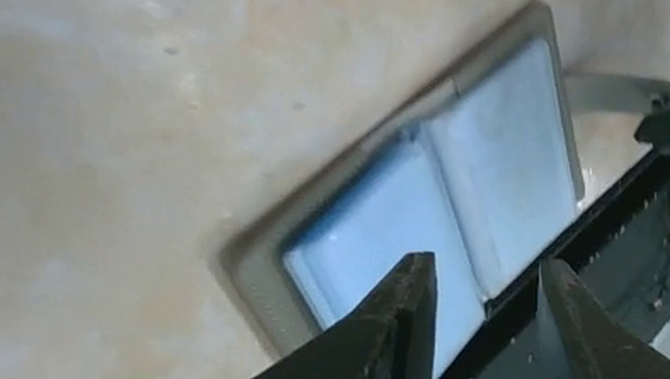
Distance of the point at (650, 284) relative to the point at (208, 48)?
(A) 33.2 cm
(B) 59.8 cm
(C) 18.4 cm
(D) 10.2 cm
A
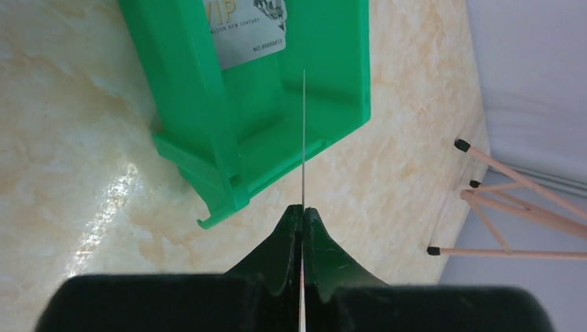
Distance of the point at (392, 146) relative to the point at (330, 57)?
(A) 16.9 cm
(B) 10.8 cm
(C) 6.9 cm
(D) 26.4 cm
D
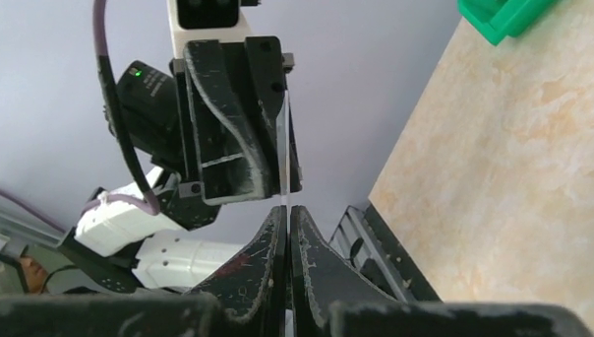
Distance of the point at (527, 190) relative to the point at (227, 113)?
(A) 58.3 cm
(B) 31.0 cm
B
